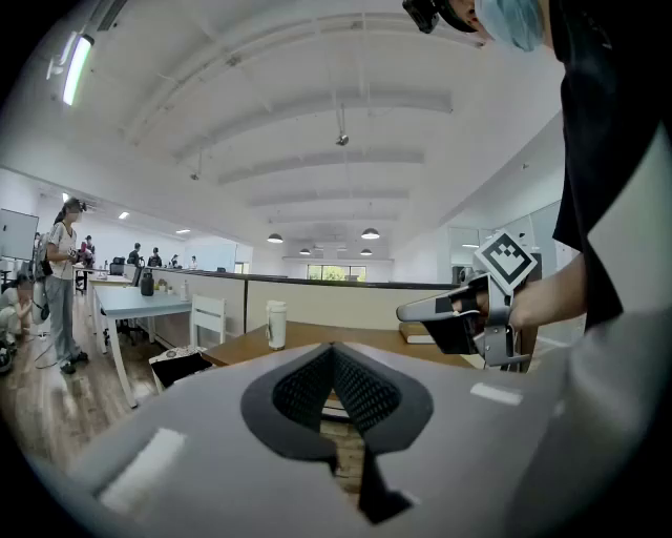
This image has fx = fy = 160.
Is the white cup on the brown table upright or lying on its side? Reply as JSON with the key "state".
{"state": "upright"}
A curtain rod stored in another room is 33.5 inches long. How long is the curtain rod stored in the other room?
The curtain rod is 33.5 inches long.
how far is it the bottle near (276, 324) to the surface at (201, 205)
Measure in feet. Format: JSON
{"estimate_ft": 15.5}
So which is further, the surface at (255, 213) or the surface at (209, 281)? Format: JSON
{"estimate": "surface at (255, 213)"}
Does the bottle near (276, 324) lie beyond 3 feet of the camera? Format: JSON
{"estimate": false}
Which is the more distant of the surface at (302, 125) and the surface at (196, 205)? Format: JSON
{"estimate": "surface at (196, 205)"}
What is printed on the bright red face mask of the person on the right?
The mask is light blue, not red.
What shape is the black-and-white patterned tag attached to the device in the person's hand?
Square
